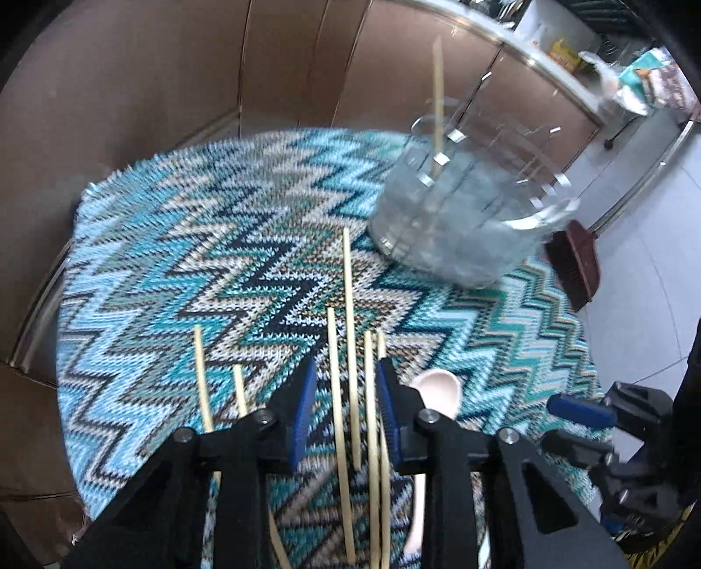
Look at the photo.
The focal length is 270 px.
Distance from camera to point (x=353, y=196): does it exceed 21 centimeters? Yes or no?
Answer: yes
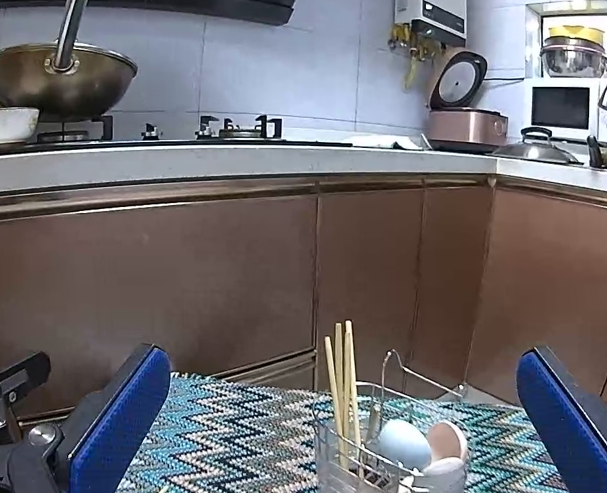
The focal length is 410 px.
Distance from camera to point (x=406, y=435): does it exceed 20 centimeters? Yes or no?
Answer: yes
